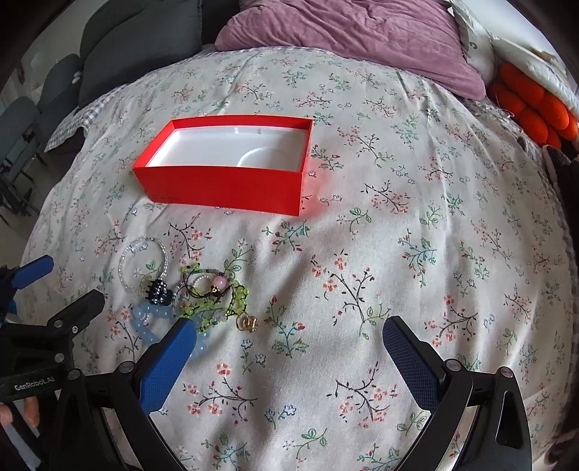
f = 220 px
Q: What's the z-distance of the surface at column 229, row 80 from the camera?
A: 312 mm
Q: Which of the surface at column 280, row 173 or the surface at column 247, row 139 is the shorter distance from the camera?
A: the surface at column 280, row 173
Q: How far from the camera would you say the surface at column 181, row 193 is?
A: 206 mm
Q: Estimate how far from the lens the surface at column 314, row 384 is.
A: 144 mm
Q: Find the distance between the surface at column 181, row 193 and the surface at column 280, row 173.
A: 112 mm
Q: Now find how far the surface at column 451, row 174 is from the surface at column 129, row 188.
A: 443 mm
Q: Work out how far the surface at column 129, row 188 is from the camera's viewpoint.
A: 233 mm
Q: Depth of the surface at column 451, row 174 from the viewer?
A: 239 mm
